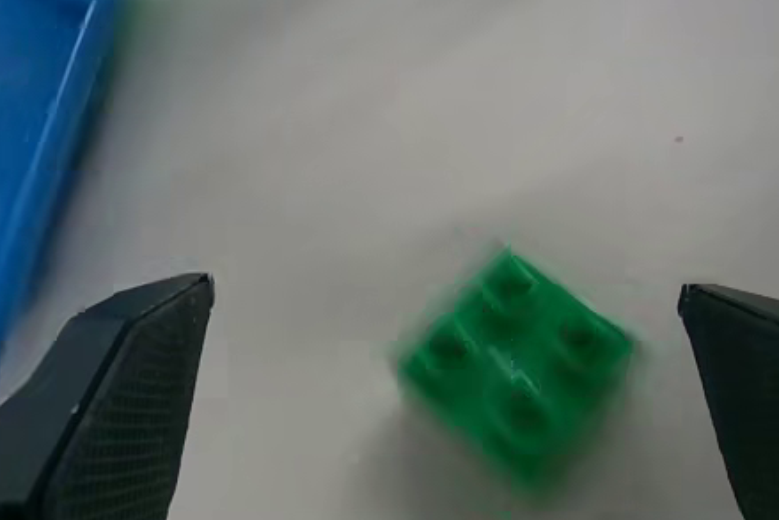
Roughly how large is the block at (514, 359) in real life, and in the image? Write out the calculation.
True size ≈ 3.4 cm
Edge pixels: (450, 306), (594, 427)
Size in pixels = √((594 - 450)² + (427 - 306)²) = 188 px
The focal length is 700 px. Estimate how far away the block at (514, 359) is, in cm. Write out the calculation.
Distance = focal length × true size / size in pixels = 700 × 3.4 / 188 = 12.7 cm
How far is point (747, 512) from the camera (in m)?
0.083
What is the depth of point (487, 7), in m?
0.197
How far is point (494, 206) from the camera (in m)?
0.158
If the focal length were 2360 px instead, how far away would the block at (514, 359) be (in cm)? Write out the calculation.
Distance = focal length × true size / size in pixels = 2360 × 3.4 / 188 = 42.7 cm
